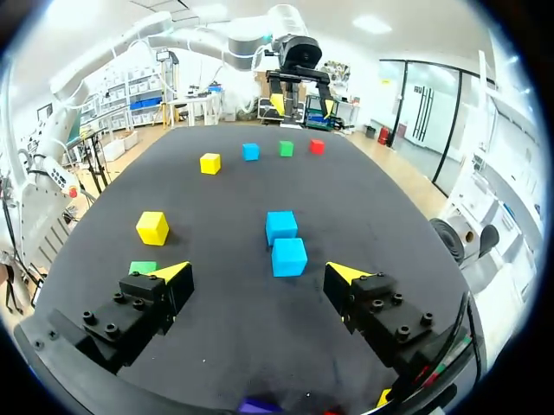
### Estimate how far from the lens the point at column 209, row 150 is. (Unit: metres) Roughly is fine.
0.43 m

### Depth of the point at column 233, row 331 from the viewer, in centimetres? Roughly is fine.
13 cm

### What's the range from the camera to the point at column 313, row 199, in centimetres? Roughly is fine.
30 cm

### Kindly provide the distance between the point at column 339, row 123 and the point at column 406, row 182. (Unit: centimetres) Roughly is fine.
235 cm

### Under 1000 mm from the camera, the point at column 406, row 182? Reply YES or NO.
NO

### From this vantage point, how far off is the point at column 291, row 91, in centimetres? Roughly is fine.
214 cm

